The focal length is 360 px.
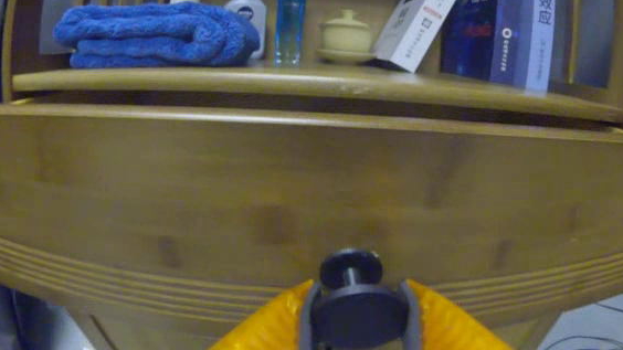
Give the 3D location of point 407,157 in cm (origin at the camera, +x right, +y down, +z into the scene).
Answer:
(3.9, -0.8, 14.4)

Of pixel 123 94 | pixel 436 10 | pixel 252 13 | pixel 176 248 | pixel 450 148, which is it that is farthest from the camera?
pixel 252 13

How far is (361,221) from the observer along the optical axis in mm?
156

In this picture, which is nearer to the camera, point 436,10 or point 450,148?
point 450,148

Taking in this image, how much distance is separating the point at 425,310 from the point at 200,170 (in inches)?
4.44

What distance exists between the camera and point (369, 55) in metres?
0.450

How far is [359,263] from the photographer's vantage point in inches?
6.20

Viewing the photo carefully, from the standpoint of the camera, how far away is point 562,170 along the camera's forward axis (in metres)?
0.148

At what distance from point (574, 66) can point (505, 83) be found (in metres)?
0.090

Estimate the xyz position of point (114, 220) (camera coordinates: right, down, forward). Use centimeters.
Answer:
(-9.9, 2.7, 16.0)

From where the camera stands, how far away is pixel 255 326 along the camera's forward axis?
0.120 m

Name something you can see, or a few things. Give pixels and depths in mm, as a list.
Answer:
- blue tube (291, 17): 444 mm
- blue-capped bottle (246, 6): 446 mm
- small lidded cup (346, 34): 434 mm
- folded blue towel (154, 35): 252 mm
- countertop (319, 83): 218 mm

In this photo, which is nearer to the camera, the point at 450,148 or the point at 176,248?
the point at 450,148

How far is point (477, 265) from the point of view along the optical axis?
0.167m

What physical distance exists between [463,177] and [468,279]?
0.068m

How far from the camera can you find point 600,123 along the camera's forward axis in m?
0.244

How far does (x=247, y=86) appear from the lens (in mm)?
219

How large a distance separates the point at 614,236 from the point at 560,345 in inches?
36.69
